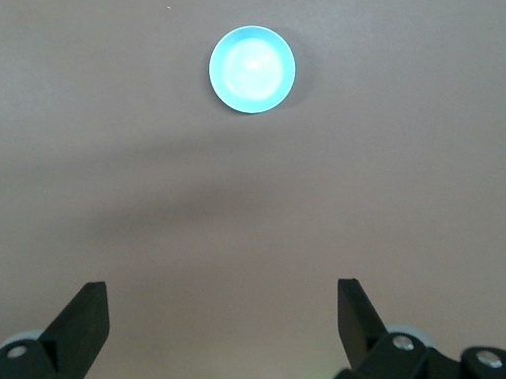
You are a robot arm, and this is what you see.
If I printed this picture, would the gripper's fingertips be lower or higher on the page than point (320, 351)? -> higher
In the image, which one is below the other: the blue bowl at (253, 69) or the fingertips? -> the fingertips
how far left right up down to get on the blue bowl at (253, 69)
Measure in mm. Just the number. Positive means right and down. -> [21, -121]
